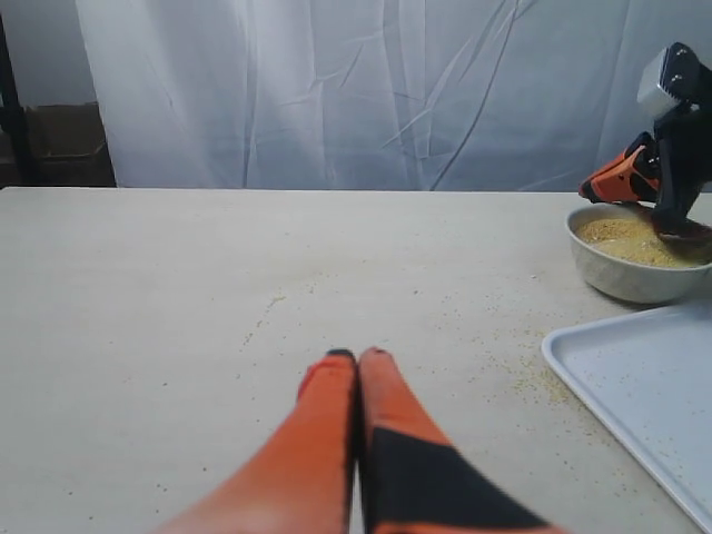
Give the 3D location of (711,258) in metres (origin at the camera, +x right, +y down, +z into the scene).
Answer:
(0.310, 0.014, 0.480)

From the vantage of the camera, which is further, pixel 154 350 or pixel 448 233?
pixel 448 233

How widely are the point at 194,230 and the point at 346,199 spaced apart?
195 millimetres

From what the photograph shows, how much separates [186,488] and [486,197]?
1.689 ft

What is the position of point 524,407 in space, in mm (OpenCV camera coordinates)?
(119, 115, 384)

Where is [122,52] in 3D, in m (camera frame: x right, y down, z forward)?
(-0.321, -0.263, 0.768)

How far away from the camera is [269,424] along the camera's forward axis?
371mm

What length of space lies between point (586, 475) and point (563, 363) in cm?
9.9

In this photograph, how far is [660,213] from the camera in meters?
0.467

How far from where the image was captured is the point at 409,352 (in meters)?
0.435

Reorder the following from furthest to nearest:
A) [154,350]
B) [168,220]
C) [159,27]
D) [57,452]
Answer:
1. [159,27]
2. [168,220]
3. [154,350]
4. [57,452]

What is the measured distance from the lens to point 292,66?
77.5 cm

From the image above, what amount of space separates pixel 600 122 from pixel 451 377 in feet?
1.823

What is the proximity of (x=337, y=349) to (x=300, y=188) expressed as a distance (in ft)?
1.518

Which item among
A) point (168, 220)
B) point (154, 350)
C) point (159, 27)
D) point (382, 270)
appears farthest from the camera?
point (159, 27)

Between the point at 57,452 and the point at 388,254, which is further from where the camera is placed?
the point at 388,254

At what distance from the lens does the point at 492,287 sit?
1.707ft

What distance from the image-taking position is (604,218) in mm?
548

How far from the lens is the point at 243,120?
812 millimetres

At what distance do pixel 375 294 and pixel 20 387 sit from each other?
0.288m

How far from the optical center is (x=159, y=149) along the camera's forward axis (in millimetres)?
833

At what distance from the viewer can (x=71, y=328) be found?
18.19 inches

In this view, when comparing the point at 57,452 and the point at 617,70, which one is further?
the point at 617,70
